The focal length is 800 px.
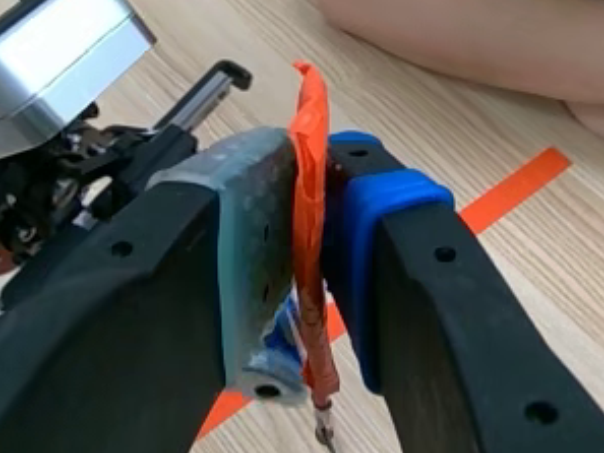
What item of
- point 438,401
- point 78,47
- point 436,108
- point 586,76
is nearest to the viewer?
point 438,401

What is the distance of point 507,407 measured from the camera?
2.69 inches

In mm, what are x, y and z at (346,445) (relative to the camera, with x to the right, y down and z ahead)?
(24, 113, 424)

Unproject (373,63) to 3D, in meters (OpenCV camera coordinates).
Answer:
(0.053, -0.121, 0.580)

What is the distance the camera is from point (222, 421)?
43.8 centimetres

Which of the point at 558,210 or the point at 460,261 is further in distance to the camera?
the point at 558,210

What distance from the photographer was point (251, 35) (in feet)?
1.998

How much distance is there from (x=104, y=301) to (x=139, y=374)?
0.012 metres

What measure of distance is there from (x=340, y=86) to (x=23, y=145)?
15.35 inches

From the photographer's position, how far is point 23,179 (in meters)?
0.249

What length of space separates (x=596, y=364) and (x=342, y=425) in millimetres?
143

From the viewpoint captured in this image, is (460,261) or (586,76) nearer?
(460,261)

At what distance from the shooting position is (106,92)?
586 millimetres

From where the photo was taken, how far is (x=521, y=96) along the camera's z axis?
547mm

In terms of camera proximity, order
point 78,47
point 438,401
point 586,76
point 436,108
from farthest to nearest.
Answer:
point 436,108 → point 586,76 → point 78,47 → point 438,401

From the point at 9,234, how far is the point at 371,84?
1.163 feet

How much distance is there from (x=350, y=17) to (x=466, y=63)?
0.097 meters

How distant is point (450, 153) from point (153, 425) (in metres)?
0.452

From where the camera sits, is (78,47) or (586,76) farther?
(586,76)

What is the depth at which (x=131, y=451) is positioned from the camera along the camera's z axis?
0.091m

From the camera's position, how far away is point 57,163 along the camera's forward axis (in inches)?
9.96

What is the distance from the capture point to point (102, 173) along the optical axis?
0.263 meters

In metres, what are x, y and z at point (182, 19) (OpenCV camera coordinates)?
(-0.094, -0.164, 0.626)
